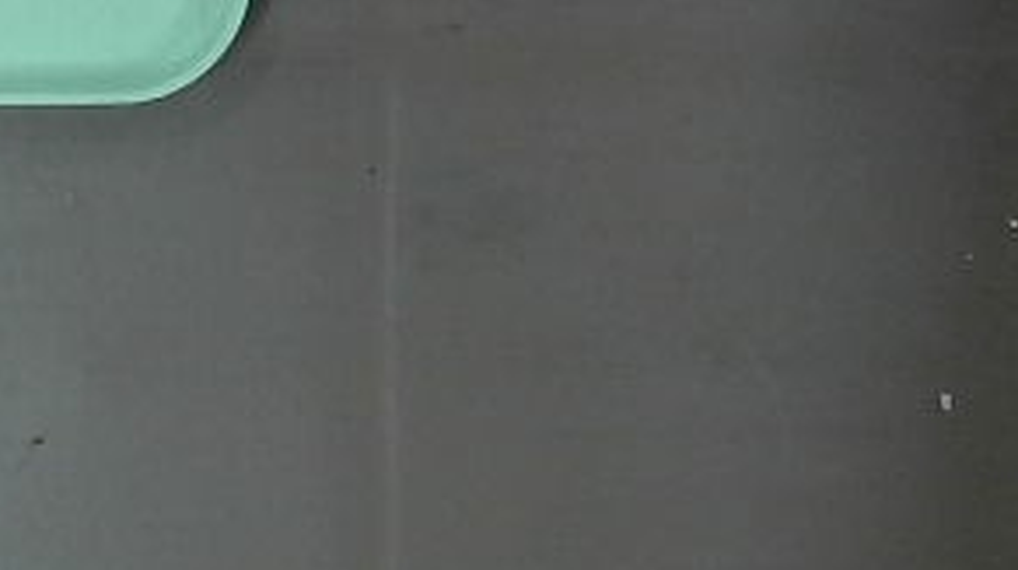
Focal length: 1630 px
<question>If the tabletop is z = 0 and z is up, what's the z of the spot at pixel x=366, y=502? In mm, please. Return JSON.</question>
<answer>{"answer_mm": 0}</answer>
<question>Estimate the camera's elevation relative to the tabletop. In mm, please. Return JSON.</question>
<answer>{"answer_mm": 436}</answer>
